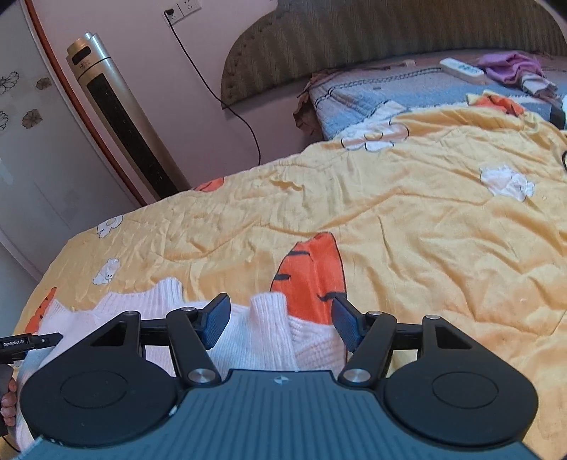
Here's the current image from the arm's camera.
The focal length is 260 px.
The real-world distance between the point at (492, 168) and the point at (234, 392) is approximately 32.1 centimetres.
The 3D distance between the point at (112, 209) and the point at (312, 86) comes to 114.4 centimetres.
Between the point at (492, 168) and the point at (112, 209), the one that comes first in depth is the point at (492, 168).
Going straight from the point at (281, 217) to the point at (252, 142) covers 95.1 centimetres.
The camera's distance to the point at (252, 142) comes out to 114.7 centimetres.
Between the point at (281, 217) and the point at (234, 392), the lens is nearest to the point at (234, 392).
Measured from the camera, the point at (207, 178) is 128.5 centimetres away.
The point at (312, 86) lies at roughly 84.8 centimetres from the camera.
